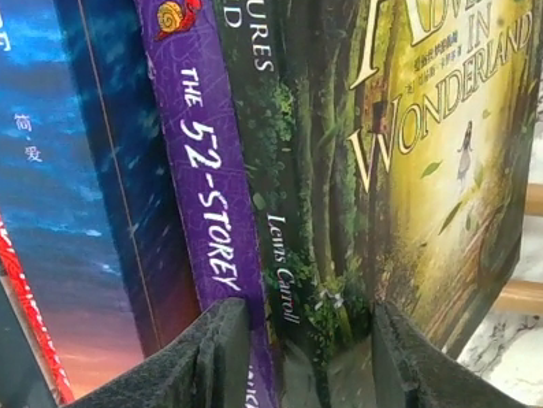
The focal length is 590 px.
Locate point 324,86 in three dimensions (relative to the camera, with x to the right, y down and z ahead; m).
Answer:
(0.010, -0.021, 0.108)

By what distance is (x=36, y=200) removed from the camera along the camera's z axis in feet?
0.386

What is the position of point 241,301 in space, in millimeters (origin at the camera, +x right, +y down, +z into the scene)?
(-7, 23, 137)

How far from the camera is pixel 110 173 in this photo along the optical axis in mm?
113

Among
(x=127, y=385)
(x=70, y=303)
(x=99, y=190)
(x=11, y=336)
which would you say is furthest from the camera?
(x=11, y=336)

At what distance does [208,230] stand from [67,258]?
2.9 centimetres

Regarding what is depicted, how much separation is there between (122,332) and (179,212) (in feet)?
0.097

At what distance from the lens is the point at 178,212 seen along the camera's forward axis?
0.131 meters

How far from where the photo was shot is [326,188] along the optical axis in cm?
11.6

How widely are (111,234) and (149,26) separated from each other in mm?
39

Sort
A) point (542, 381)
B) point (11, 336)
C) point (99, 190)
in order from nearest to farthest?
point (99, 190) → point (11, 336) → point (542, 381)

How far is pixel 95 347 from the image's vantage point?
0.457ft

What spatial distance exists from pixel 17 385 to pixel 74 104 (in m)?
0.113

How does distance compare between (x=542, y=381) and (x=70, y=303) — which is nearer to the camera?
(x=70, y=303)

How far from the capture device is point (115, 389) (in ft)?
0.297

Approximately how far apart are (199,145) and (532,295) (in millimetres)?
197

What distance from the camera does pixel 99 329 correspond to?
0.135 m

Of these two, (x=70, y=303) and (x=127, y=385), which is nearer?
(x=127, y=385)

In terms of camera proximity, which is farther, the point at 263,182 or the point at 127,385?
the point at 263,182

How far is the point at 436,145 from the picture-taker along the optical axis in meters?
0.156

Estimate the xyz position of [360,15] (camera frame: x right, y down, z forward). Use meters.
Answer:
(0.017, -0.035, 0.111)

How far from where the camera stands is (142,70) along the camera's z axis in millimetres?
112

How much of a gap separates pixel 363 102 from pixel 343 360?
60 millimetres
